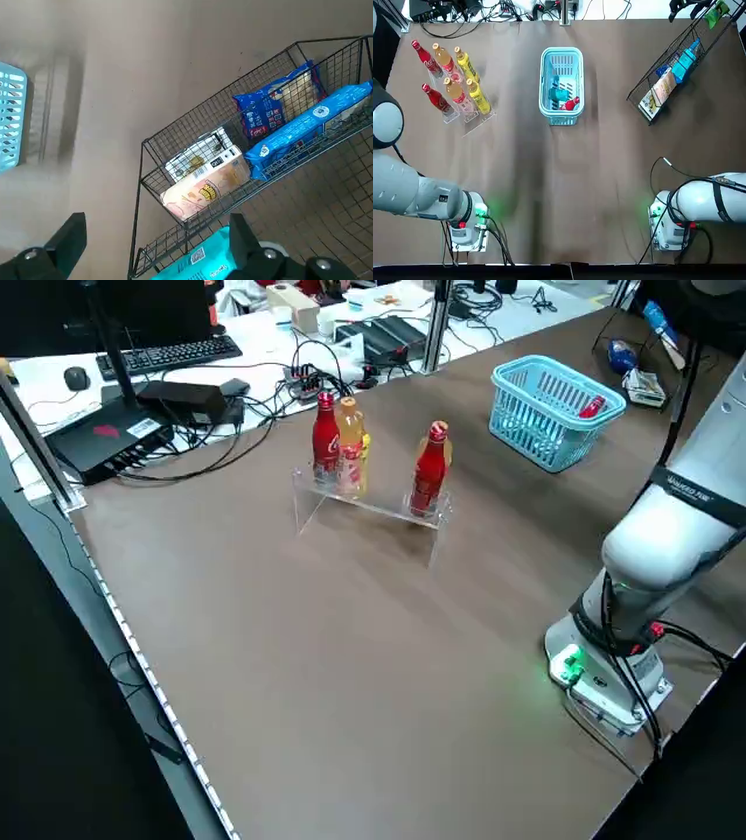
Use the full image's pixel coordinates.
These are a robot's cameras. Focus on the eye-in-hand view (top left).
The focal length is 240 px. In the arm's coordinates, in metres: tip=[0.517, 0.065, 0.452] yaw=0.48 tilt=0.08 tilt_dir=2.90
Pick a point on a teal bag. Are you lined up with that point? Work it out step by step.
Teal bag: at (203, 257)
Spot straight below the gripper: (180, 140)
Gap right in the picture ≈ 0.033 m
Gap up in the picture ≈ -0.071 m
Picture right, in the arm's axes = (cos(yaw), sin(yaw)) = (cos(0.48), sin(0.48)) = (0.887, 0.462)
Picture up, in the arm's axes = (-sin(yaw), cos(yaw)) = (-0.462, 0.887)
Move = gap right * picture right + gap up * picture up = 0.033 * (0.887, 0.462) + (-0.071) * (-0.462, 0.887) = (0.062, -0.048) m
Goal = tip + move = (0.517, 0.065) + (0.062, -0.048) = (0.579, 0.017) m
Length of the move = sqrt(0.062^2 + (-0.048)^2) = 0.078 m
Lined up (within 0.02 m)? 0.078 >= 0.02, so no
